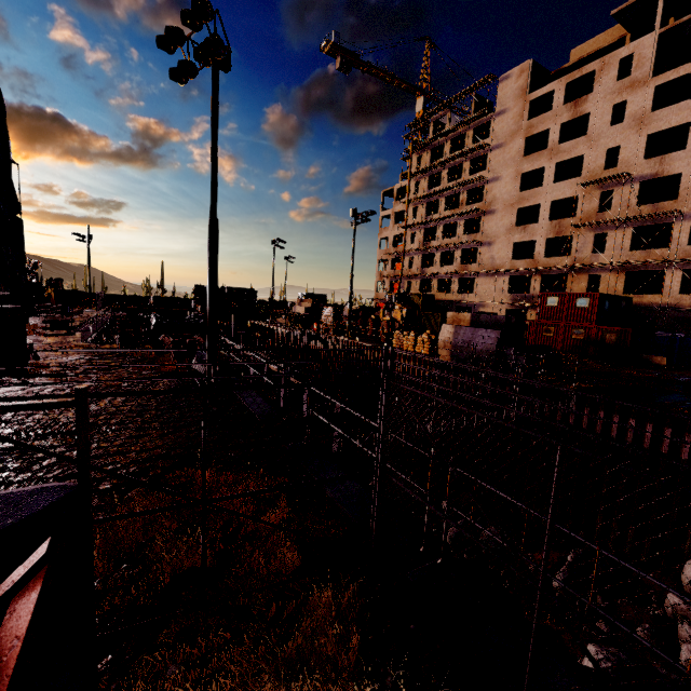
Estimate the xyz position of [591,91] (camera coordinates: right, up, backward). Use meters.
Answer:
(27.42, 28.38, -38.56)

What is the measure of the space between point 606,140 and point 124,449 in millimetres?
45705

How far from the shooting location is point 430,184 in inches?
2173

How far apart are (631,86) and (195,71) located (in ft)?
133

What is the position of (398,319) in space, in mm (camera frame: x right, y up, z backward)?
(4329, 2143, -27984)

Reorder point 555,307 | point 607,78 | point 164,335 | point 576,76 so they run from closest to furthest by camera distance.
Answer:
point 164,335 → point 555,307 → point 607,78 → point 576,76

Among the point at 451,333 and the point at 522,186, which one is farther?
the point at 522,186

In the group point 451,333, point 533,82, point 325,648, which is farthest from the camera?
point 533,82

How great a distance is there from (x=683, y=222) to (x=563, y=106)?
59.4ft

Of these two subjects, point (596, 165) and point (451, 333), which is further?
point (596, 165)

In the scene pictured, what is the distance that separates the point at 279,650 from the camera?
3.04 metres

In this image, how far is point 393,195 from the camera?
217ft

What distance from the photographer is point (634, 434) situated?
494 inches

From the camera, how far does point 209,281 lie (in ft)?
39.2

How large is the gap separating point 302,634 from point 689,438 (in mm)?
14103

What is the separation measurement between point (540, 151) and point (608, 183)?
9.19 metres

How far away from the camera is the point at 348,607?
3660 millimetres

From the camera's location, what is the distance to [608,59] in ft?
110

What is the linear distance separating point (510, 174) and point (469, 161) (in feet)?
24.6

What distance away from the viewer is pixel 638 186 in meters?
31.5

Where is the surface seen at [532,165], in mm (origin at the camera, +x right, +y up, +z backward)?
(21654, 20780, -39938)

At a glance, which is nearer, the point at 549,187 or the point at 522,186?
the point at 549,187

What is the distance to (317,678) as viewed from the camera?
2846 mm
